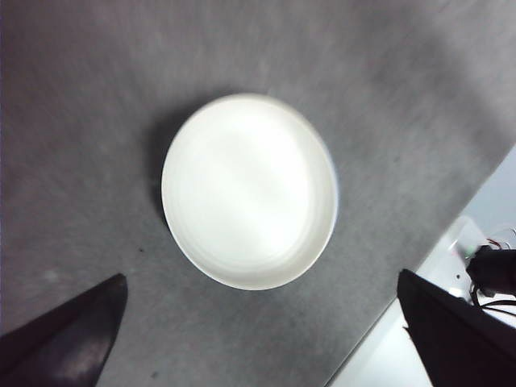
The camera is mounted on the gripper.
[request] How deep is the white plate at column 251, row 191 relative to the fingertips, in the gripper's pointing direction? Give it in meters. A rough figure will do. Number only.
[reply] 0.28
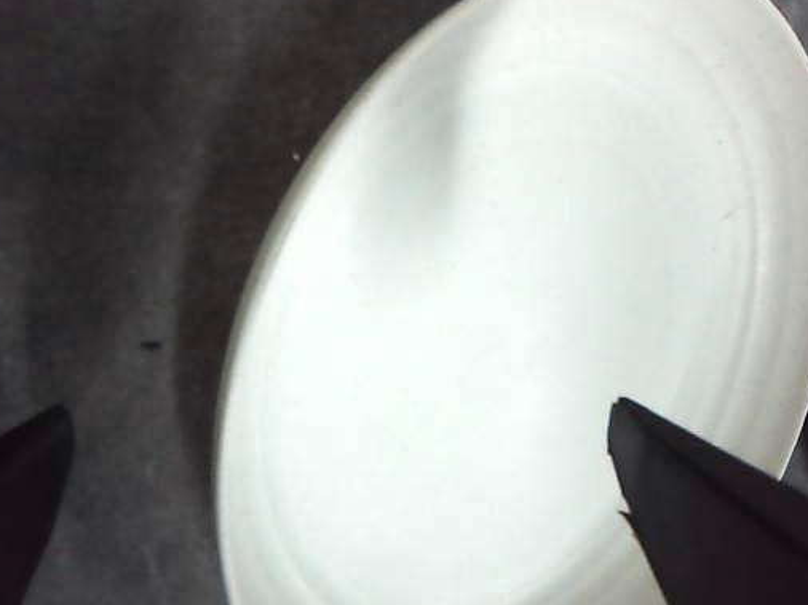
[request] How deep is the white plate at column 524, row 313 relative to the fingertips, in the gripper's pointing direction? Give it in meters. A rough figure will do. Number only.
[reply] 0.07
